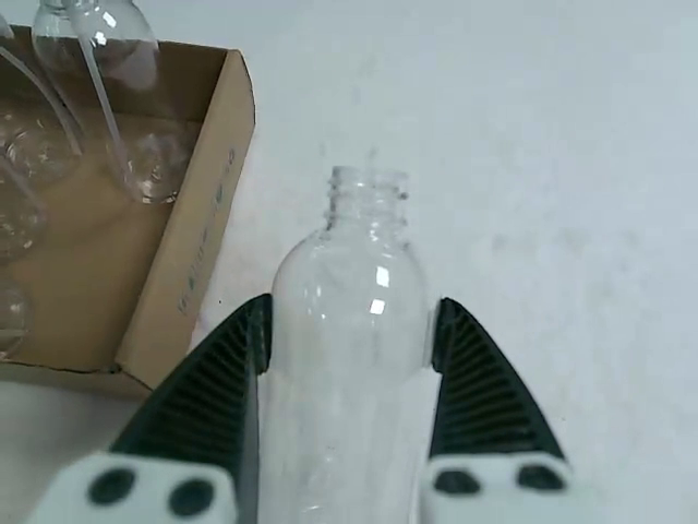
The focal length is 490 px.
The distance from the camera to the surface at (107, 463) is 76 mm.
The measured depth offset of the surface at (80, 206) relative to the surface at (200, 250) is 39 mm.
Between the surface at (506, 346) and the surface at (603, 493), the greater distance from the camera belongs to the surface at (506, 346).
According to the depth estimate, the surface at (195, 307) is 225 mm from the camera.
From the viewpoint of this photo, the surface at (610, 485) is 204 mm away.
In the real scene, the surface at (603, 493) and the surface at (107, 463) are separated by 198 mm, point to point.
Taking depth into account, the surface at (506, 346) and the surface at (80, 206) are 230 mm apart.
